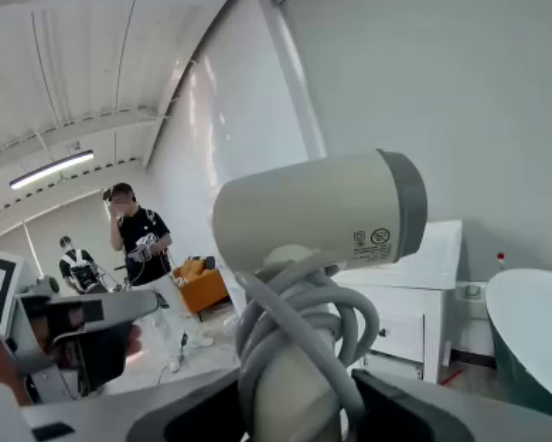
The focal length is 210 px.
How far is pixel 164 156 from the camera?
136.09 inches

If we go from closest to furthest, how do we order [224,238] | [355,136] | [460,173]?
[224,238] → [460,173] → [355,136]

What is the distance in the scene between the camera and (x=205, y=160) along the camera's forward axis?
237.5 centimetres

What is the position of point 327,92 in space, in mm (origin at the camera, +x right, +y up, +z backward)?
(303, 822, -1284)

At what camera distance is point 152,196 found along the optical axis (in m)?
4.229

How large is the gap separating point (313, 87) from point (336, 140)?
1.337 feet

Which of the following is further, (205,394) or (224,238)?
(224,238)

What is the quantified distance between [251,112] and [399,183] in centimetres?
171.9

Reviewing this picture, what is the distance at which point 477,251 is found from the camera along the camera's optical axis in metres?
0.789

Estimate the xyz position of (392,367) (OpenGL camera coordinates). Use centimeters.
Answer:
(44.7, -55.0, -61.8)

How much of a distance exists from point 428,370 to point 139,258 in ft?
6.418

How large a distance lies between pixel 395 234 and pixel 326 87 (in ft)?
4.825

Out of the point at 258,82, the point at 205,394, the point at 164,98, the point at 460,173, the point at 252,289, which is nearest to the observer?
the point at 205,394

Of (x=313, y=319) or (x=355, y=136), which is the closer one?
(x=313, y=319)

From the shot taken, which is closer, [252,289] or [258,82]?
[252,289]

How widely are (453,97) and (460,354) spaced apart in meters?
1.328

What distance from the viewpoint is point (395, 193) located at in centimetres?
11.5

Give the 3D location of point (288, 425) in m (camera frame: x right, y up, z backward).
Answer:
(0.002, -0.078, -0.059)

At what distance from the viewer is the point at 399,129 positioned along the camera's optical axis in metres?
1.011

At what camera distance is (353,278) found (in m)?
0.690

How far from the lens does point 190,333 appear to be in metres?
1.871

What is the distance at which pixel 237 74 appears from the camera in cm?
163.2

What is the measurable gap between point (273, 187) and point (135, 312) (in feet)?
0.561
